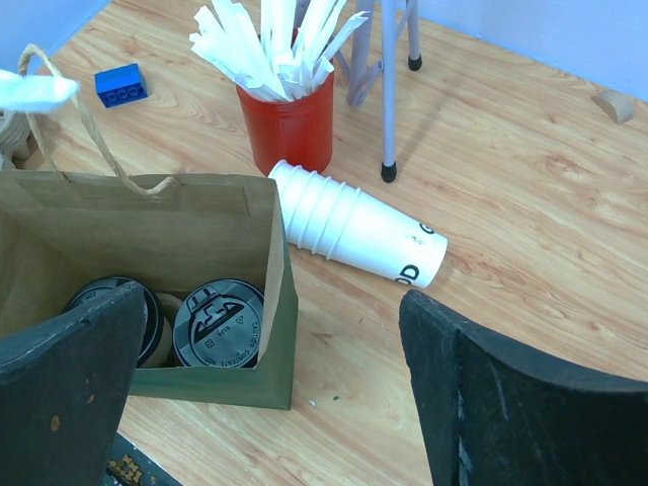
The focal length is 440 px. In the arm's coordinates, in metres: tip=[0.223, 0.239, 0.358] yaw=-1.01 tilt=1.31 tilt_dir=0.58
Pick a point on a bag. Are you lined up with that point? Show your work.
Bag: at (31, 232)
Going straight down, the gripper lands at: (305, 394)
Error right in the image ≈ -0.204 m
Error up in the image ≈ 0.100 m
Image right, in the arm's axes = (cos(yaw), sin(yaw)) = (cos(-1.01), sin(-1.01)) = (0.532, -0.847)
Image up, in the arm's axes = (-sin(yaw), cos(yaw)) = (0.847, 0.532)
Move = error right × image right + error up × image up = -0.204 × (0.532, -0.847) + 0.100 × (0.847, 0.532) = (-0.024, 0.226) m
Target = tip + move = (0.223, 0.239) + (-0.024, 0.226) = (0.199, 0.465) m
Length of the move = √((-0.024)² + 0.226²) = 0.227 m
Lined up (within 0.02 m)? 0.227 ≥ 0.02, so no
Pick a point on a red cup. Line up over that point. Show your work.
Red cup: at (291, 127)
Going straight down, the gripper lands at: (305, 394)
Error right in the image ≈ -0.007 m
Error up in the image ≈ 0.257 m
Image right, in the arm's axes = (cos(yaw), sin(yaw)) = (cos(-1.01), sin(-1.01)) = (0.532, -0.847)
Image up, in the arm's axes = (-sin(yaw), cos(yaw)) = (0.847, 0.532)
Move = error right × image right + error up × image up = -0.007 × (0.532, -0.847) + 0.257 × (0.847, 0.532) = (0.214, 0.143) m
Target = tip + move = (0.223, 0.239) + (0.214, 0.143) = (0.437, 0.382) m
Length of the move = √(0.214² + 0.143²) = 0.257 m
Lined up before the move (within 0.02 m)? 0.257 ≥ 0.02, so no
